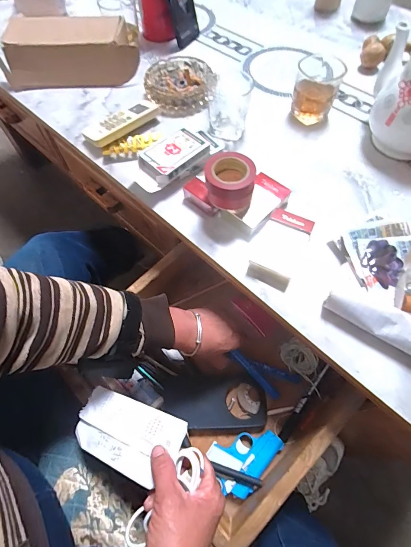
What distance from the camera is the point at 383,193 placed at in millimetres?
465

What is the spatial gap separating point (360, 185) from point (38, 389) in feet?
1.831

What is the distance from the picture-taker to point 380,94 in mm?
468

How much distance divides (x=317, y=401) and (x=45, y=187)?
3.520 ft

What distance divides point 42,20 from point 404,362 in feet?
2.654

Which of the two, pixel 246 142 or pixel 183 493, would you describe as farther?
pixel 246 142

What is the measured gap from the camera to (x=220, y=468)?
44.9 centimetres

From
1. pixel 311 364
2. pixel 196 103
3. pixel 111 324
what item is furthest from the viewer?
pixel 196 103

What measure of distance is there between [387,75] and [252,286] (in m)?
0.389

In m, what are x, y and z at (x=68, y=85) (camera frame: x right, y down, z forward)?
(-0.258, -0.354, 0.583)

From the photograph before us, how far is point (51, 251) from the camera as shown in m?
0.485

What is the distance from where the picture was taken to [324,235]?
1.396ft

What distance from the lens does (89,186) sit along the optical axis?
0.650 meters

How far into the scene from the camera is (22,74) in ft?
1.860

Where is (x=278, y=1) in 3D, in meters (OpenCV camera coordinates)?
(0.195, -0.724, 0.822)

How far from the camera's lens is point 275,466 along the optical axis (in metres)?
0.466

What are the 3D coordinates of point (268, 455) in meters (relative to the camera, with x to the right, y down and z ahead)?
(0.093, 0.269, 0.457)

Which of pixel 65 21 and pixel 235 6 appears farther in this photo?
pixel 235 6

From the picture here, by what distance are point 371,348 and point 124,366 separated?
0.300m

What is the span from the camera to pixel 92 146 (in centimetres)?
51.8

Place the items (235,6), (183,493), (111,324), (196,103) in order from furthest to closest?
(235,6) → (196,103) → (111,324) → (183,493)

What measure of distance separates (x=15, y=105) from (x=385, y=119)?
80.8 cm

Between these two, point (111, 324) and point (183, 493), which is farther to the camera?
point (111, 324)
